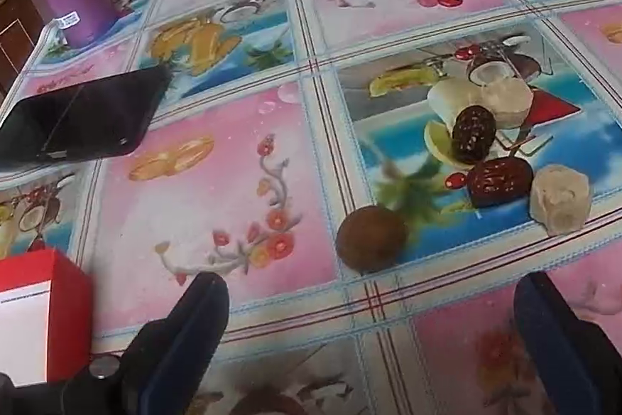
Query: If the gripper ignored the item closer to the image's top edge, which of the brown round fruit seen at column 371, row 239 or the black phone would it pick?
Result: the brown round fruit
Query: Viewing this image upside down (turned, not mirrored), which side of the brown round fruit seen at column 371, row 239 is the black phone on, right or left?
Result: right
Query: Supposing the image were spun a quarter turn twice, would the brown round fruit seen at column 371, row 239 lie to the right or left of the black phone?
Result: left
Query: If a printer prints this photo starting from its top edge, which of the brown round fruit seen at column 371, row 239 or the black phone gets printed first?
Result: the black phone
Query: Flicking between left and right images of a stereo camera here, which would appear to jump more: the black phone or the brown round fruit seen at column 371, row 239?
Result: the brown round fruit
